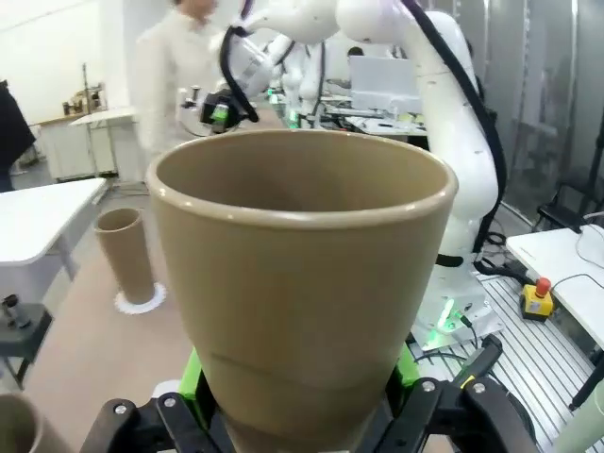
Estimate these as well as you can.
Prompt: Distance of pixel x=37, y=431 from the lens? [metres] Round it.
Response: 0.18 metres

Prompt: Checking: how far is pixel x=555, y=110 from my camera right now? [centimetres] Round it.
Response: 224 centimetres

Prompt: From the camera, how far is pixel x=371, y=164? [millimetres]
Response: 109 millimetres

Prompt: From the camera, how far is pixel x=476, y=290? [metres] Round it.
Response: 0.69 metres

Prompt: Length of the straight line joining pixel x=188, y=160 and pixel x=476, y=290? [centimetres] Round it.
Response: 75 centimetres

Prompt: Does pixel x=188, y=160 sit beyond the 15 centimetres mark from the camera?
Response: no

